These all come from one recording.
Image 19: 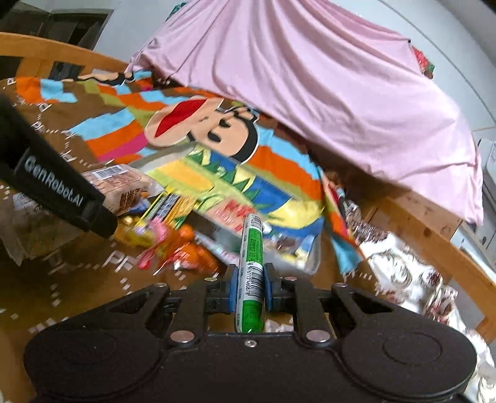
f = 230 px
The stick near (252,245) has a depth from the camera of 15.4 centimetres.
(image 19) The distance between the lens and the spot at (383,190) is 75.8 centimetres.
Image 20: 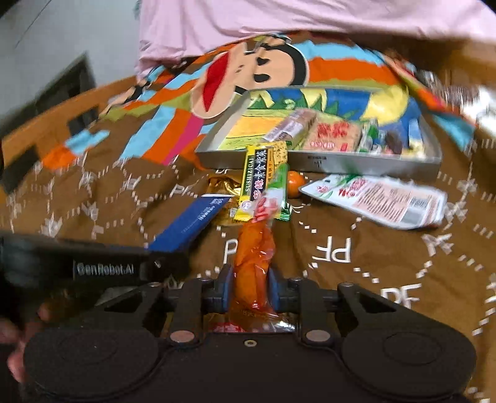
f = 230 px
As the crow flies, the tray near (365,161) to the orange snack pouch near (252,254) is 20.1 centimetres.
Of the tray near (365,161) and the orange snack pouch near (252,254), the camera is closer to the orange snack pouch.
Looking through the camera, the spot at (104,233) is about 22.3 centimetres away.
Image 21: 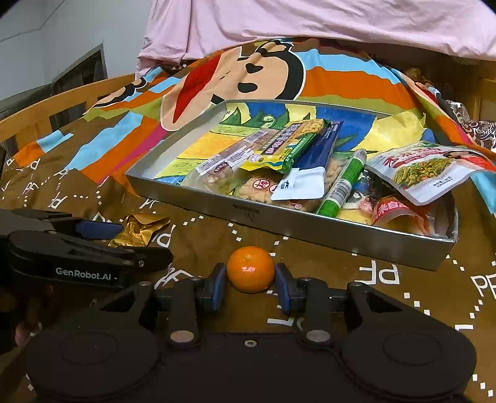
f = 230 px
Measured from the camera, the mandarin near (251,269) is 13.2 centimetres away.
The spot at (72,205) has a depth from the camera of 22.6 centimetres.
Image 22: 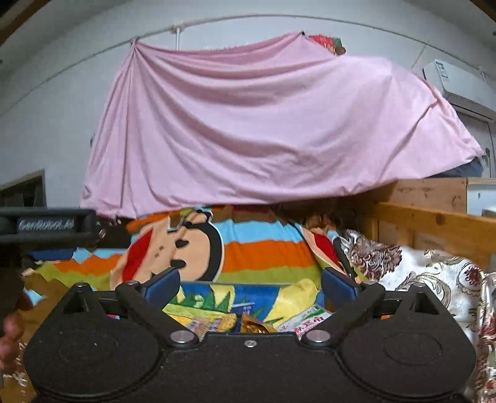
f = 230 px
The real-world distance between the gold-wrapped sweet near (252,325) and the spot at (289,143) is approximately 51.7 centimetres.
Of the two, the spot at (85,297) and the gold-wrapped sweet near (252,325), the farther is the gold-wrapped sweet near (252,325).
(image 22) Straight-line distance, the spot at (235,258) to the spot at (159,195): 41.7 centimetres.
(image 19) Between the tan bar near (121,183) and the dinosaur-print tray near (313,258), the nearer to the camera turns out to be the tan bar.
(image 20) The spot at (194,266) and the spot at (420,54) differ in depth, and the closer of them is the spot at (194,266).
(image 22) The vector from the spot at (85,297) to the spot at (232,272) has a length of 47.9 centimetres.
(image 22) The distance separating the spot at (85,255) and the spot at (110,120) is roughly 64.3 centimetres.
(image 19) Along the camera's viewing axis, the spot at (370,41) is 83.5 centimetres out.
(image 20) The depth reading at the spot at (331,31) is 50.6 centimetres.
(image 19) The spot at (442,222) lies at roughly 45.2 centimetres from the camera.
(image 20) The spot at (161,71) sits 71.1 centimetres from the camera.
